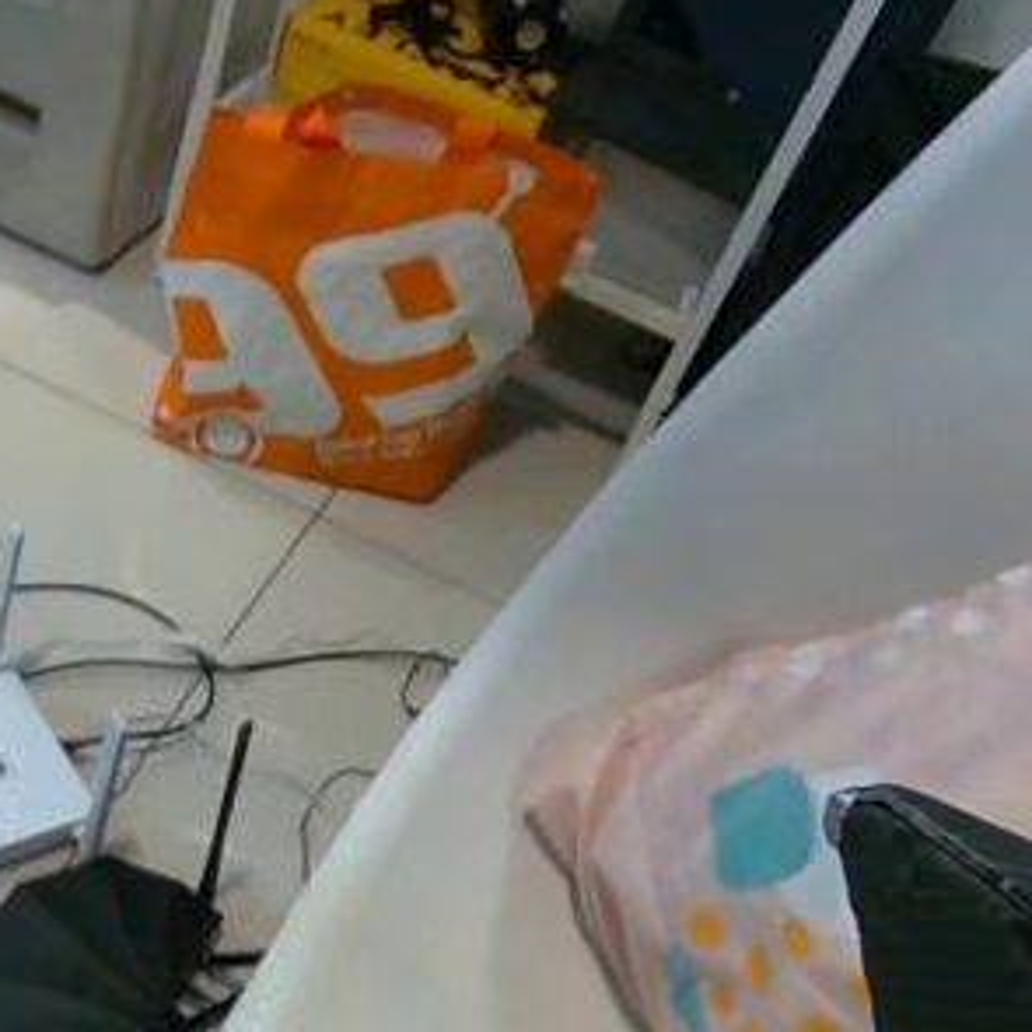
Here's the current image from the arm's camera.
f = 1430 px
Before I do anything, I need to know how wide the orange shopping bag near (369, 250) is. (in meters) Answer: It's about 0.325 m across.
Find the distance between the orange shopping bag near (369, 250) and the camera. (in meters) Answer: Looks like 1.215 m.
